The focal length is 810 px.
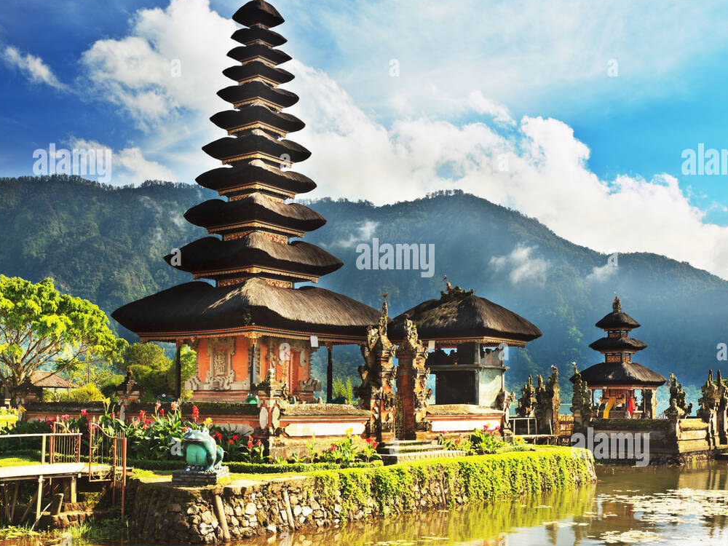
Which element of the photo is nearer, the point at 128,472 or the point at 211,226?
the point at 128,472

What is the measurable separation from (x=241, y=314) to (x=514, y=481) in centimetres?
1278

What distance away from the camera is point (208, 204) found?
41.3 meters

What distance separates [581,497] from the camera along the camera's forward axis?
103 feet

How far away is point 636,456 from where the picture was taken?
154 ft

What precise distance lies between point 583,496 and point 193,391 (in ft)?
57.5

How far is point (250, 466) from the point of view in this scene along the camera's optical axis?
23770mm

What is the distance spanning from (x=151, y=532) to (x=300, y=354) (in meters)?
19.1

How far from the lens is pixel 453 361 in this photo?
146ft

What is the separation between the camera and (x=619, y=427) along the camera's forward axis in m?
47.7

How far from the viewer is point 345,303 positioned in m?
39.8

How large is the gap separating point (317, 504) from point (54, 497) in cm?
685

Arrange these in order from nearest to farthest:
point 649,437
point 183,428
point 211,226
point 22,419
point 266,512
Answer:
point 266,512 < point 183,428 < point 22,419 < point 211,226 < point 649,437

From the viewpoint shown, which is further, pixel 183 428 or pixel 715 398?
pixel 715 398

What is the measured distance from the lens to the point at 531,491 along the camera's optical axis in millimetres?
31498

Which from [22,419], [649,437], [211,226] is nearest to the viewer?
[22,419]

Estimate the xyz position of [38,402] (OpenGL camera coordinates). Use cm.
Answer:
(-1256, -503, -3179)

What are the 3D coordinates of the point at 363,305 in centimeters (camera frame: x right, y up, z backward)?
(-1, -169, -4213)

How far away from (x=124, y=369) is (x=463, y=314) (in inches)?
1408

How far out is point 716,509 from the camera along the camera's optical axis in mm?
28848

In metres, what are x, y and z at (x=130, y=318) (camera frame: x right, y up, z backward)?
(-10.40, -2.04, -36.61)

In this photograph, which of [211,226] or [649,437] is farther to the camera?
[649,437]

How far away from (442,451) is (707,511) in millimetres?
9688
